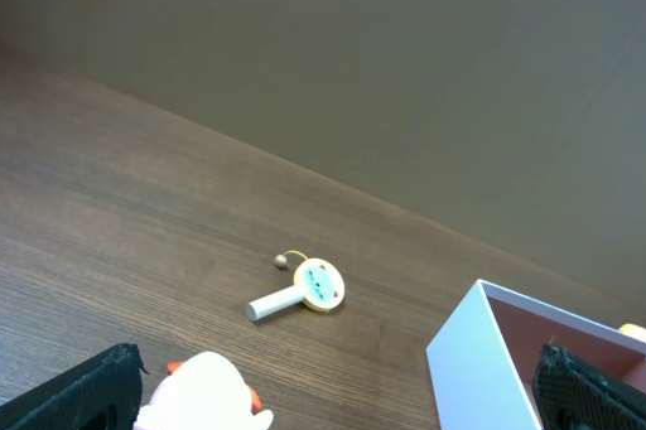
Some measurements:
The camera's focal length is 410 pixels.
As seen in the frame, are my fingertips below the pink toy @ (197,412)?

No.

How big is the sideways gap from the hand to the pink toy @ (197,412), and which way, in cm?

Left: 7.2 cm.

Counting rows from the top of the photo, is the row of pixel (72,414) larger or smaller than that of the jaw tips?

Larger.

